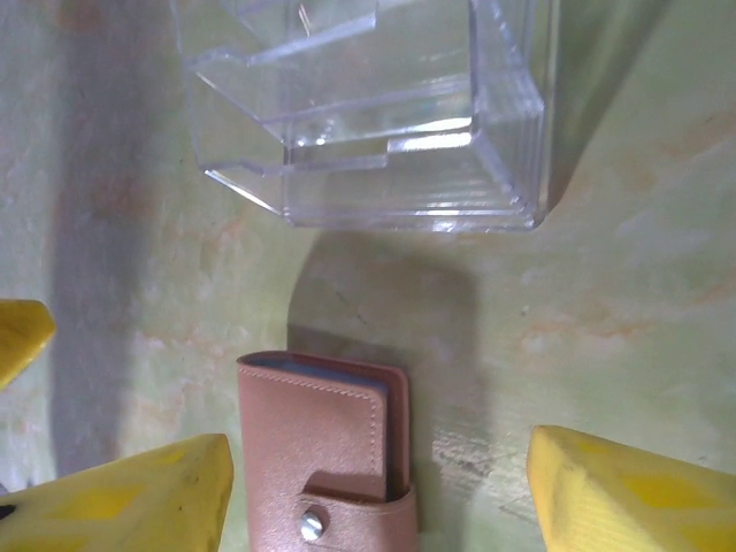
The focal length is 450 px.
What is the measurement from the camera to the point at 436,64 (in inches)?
5.70

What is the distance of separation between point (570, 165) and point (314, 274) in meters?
0.10

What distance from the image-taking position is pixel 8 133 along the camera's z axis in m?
0.40

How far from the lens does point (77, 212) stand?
12.70 inches

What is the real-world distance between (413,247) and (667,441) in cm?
9.1

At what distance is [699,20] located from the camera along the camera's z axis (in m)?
0.11

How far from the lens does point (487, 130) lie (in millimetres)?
99

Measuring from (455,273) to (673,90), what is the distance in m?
0.07

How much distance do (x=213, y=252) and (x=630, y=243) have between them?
0.18 meters

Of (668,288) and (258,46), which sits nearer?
(668,288)

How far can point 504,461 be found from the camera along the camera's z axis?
141mm

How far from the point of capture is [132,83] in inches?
10.46

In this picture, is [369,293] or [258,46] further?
[258,46]

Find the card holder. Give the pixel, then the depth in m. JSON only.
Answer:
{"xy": [328, 461], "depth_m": 0.159}

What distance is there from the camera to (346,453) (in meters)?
0.15

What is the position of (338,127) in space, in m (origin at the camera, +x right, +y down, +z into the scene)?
(-0.013, -0.058, 0.172)

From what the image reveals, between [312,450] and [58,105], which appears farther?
[58,105]

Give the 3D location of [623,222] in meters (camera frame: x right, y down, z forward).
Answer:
(0.067, -0.014, 0.118)
